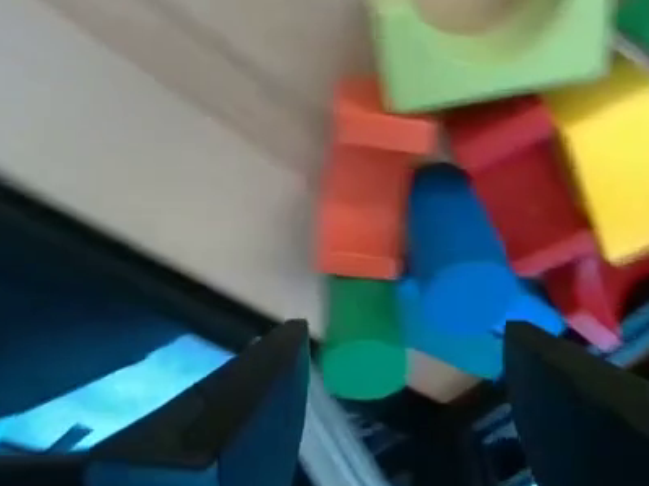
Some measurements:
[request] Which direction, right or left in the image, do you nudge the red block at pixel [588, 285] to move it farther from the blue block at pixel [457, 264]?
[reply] right
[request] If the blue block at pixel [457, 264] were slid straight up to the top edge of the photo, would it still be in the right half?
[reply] yes
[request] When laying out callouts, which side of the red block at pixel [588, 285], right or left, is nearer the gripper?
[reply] left
